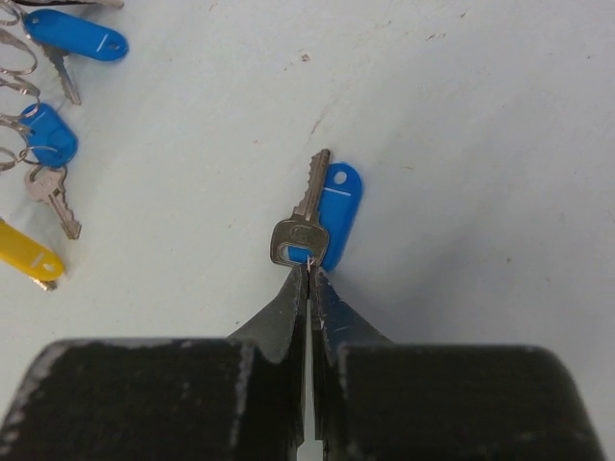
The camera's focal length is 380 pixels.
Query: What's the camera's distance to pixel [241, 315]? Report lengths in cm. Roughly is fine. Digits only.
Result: 16
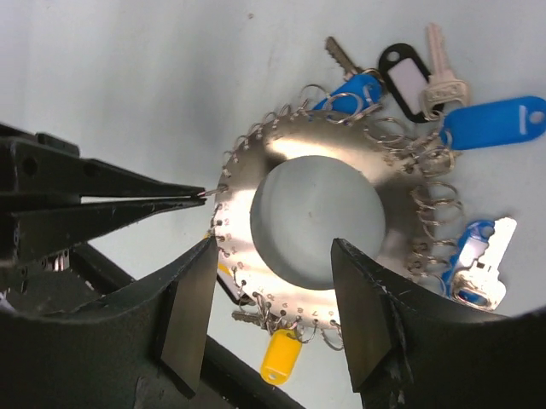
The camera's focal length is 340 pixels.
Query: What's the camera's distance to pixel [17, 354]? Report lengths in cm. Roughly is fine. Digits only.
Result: 4
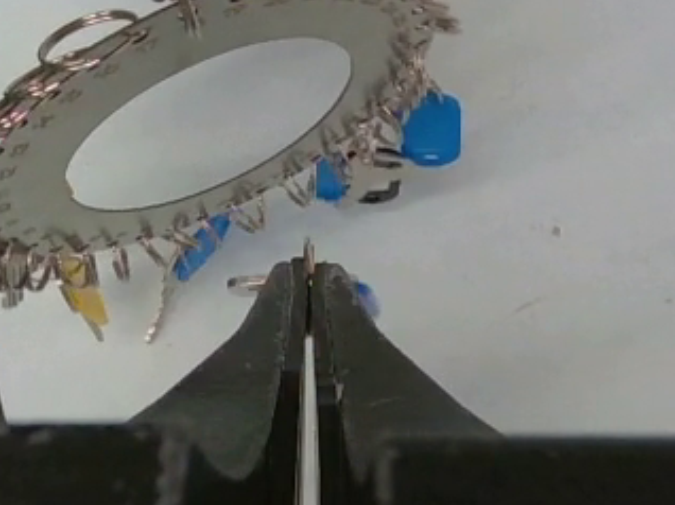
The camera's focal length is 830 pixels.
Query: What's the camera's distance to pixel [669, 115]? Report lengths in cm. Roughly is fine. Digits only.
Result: 39
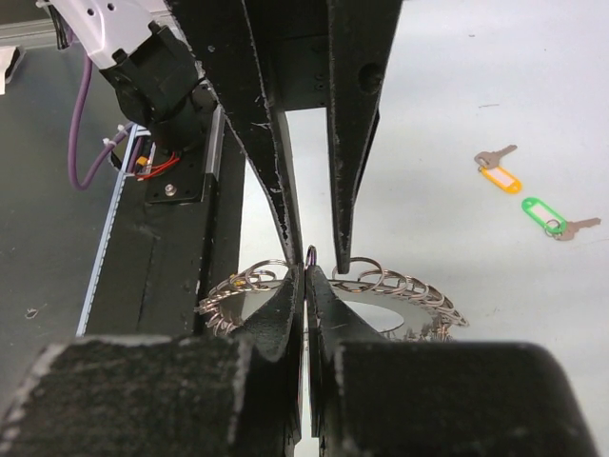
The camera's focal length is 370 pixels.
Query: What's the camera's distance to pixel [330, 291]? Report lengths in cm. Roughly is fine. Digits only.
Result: 11
